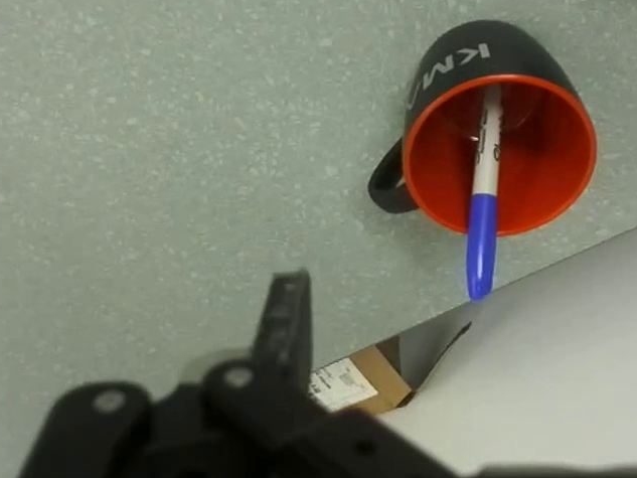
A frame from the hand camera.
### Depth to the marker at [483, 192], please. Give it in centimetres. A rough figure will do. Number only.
35

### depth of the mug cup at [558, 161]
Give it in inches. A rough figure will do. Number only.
14

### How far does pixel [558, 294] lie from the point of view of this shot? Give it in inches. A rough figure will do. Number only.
34

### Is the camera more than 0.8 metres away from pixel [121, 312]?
no

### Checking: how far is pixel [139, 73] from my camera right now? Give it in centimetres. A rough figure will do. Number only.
42

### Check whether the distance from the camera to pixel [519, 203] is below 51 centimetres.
yes

